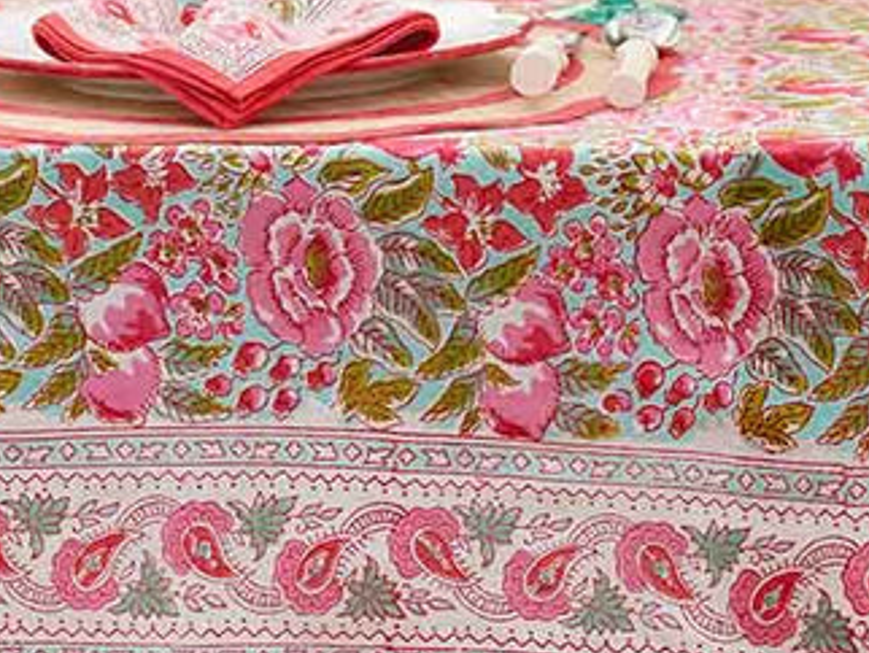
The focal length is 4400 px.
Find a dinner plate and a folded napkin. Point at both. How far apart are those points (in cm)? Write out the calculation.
Dinner plate: at (28, 58), depth ~ 204.8 cm
Folded napkin: at (230, 33), depth ~ 205.4 cm
Difference across the image ~ 9.4 cm
Depth difference = 205.4 - 204.8 = 0.6 cm
Straight-line distance = sqrt(difference across the image**2 + depth difference**2) = sqrt(9.4**2 + 0.6**2) = 9.4 cm
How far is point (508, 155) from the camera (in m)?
1.937
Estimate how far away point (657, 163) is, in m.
1.936
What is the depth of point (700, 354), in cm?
192.3
